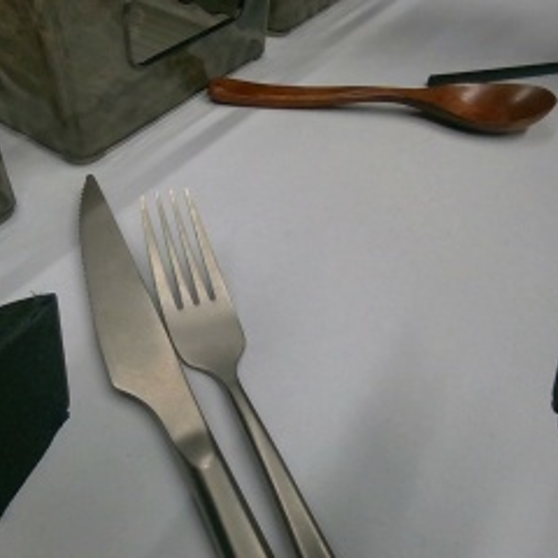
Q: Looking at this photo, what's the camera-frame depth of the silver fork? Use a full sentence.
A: Seen from the camera, the silver fork lies at a depth of 17.1 cm.
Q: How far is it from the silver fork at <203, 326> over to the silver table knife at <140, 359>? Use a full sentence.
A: Between the silver fork at <203, 326> and the silver table knife at <140, 359>, the distance is 2.5 cm.
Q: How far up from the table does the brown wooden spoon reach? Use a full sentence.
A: The brown wooden spoon stands 1.7 cm high.
